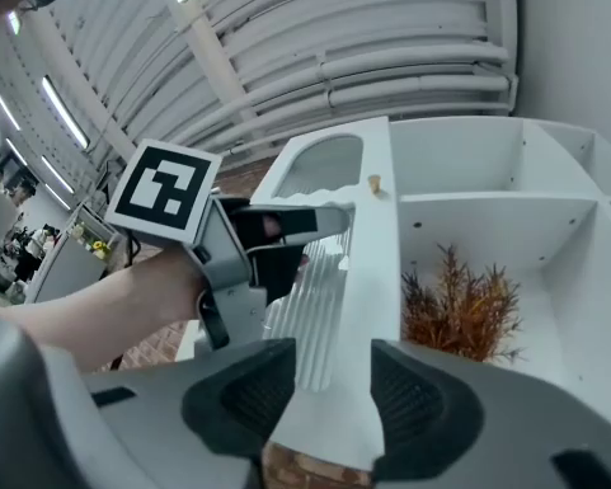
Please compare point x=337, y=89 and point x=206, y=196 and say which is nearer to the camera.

Closer: point x=206, y=196

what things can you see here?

white cabinet, brown dried-looking plant, hand, gripper devices, square marker, pipes, ceiling lights

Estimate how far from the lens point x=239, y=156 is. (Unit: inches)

Maybe 60.4 inches.

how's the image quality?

a bit soft, with wide-angle distortion

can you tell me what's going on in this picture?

a hand wearing a gripper device with a black and white marker is reaching toward the open door of a white cabinet, seen from another gripper's camera.

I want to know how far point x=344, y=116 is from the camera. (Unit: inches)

It's about 38.7 inches away.

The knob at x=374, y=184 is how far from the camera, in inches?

Around 10.3 inches.

